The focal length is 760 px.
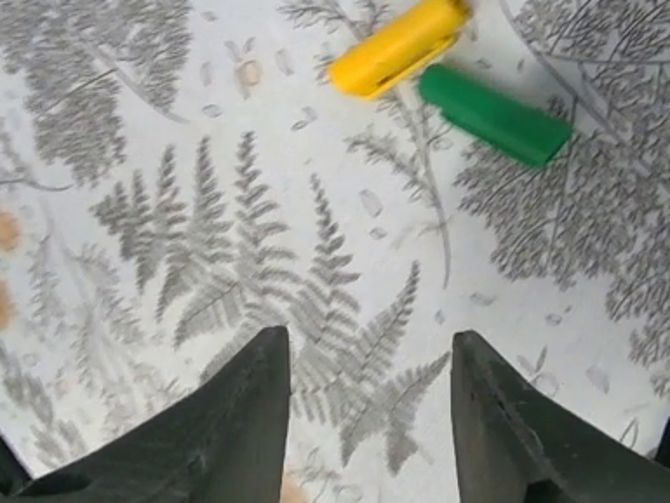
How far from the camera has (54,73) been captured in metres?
0.299

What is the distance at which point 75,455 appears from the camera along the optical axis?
34.6 centimetres

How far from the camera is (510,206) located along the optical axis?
0.202 m

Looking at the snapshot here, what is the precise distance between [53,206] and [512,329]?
0.664 feet

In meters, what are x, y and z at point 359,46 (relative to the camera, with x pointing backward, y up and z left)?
(-0.208, 0.057, -0.007)

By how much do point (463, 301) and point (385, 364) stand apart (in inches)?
1.42

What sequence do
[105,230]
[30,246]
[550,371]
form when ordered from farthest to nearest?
[30,246]
[105,230]
[550,371]

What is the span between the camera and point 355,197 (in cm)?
23.0

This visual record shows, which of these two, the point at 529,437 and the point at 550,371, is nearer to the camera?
the point at 529,437

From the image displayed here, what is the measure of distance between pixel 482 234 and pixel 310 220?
0.059 metres

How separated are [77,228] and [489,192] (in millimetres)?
181

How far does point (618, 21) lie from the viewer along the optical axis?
0.176 m

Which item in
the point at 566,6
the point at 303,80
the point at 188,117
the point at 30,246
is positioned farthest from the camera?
the point at 30,246

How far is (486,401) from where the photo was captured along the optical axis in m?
0.101

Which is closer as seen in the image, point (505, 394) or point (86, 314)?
point (505, 394)

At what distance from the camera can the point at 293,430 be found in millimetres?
266

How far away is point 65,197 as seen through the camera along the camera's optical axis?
31.1 centimetres

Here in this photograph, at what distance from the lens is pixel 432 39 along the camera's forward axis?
197mm

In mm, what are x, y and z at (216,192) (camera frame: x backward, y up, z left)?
(-262, 20, 40)

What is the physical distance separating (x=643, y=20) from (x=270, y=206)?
127 mm

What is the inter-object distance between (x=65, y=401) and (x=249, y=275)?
5.29 inches

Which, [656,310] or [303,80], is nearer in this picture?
[656,310]

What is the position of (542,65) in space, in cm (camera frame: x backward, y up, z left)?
(-18.9, 4.7, -5.3)
